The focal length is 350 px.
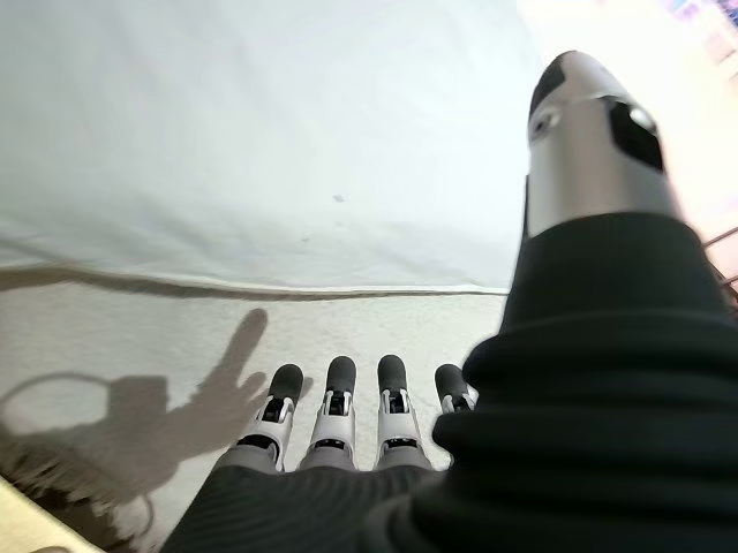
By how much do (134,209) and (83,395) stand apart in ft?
0.47

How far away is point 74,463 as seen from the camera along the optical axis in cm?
25.2

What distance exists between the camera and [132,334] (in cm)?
24.7

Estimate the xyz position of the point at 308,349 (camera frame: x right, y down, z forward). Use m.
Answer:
(-0.042, 0.052, 0.264)

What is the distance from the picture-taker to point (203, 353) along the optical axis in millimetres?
255

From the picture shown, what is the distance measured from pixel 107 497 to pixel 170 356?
0.11 m

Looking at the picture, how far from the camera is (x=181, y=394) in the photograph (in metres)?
0.26

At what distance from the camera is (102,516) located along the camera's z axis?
254mm

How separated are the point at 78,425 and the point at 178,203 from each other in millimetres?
178

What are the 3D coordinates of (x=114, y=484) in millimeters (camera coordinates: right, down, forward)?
(-181, 148, 255)

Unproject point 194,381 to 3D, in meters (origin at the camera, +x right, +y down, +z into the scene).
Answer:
(-0.124, 0.074, 0.257)

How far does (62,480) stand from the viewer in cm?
25.2

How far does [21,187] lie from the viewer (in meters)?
0.20

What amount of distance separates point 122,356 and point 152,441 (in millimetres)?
67

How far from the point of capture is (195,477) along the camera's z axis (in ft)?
0.87

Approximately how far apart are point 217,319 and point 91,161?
0.398ft

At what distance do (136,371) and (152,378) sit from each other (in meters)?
0.01

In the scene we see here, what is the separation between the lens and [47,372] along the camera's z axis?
9.67 inches
